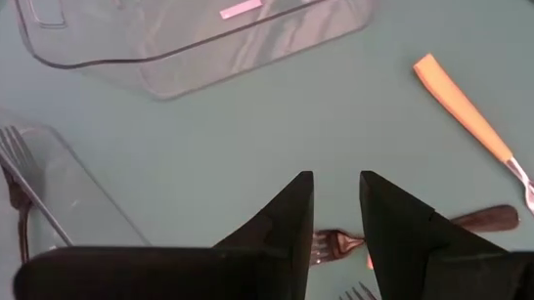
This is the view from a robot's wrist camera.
Q: To drag the dark fork seen at (327, 240) away from the orange-handled fork seen at (480, 135), should I pull it leftward in the picture?
a) yes
b) no
A: a) yes
Q: If some code reports x(the orange-handled fork seen at (480, 135)) > x(the dark fork seen at (327, 240)) for this photo, which way across the image, right or left, does its x-axis run?
a) right
b) left
A: a) right
